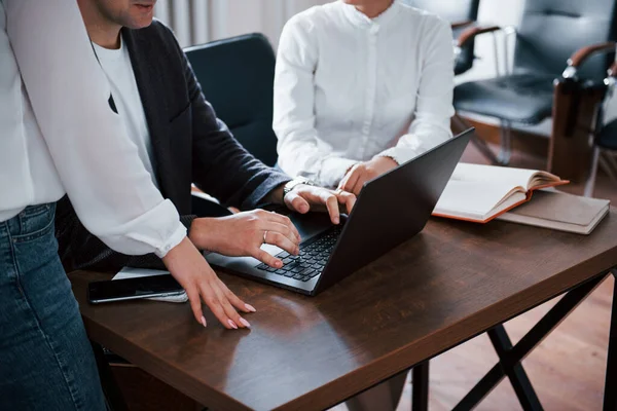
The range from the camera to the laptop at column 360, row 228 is 1.85 m.
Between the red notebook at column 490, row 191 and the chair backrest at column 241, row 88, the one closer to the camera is the red notebook.
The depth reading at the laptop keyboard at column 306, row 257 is 1.99 m.
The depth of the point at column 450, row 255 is 2.02 m.
